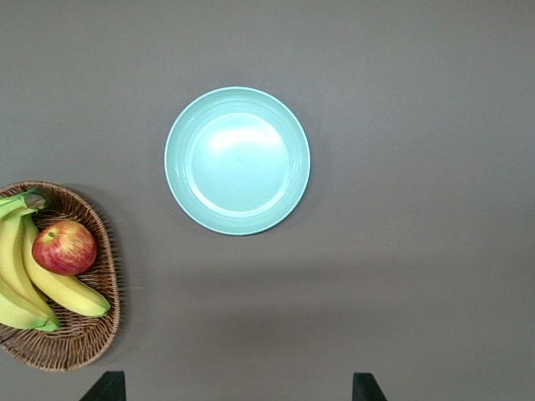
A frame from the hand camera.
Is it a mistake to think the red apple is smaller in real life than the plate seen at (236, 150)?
No.
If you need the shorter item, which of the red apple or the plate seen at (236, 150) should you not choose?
The plate.
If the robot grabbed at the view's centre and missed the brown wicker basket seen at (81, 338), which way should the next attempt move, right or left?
Left.
